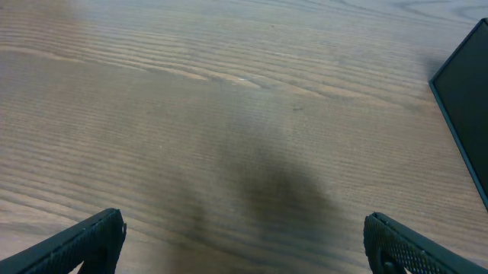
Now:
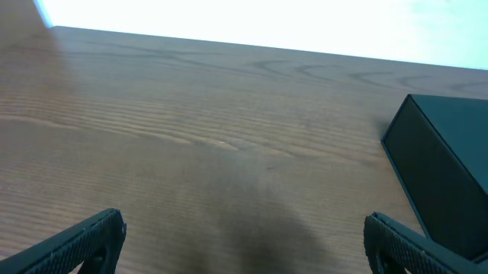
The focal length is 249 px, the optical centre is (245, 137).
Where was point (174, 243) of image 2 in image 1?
[190, 187]
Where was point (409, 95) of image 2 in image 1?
[482, 20]
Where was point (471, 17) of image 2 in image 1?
out of view
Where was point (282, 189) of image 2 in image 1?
[311, 133]
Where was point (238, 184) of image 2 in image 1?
[260, 126]
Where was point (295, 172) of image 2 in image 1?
[326, 114]
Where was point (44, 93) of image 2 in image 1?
[41, 21]
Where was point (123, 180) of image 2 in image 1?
[133, 118]
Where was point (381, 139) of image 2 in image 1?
[430, 80]
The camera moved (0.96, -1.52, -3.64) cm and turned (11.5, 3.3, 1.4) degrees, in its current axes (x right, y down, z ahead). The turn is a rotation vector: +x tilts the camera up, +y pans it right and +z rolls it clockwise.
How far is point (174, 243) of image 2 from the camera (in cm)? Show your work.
Same point in image 1: (190, 187)
Lens distortion: small
Without the rotation = (190, 187) rotated by (-11.5, -3.3, -1.4) degrees = (173, 245)
Parallax in y = 245 - 243 = 2 px, too small to triangulate
Depth by eye ~ 23.0 cm
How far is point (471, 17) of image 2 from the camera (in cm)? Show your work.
Same point in image 1: out of view, so can't triangulate
Depth by eye ~ 49.5 cm
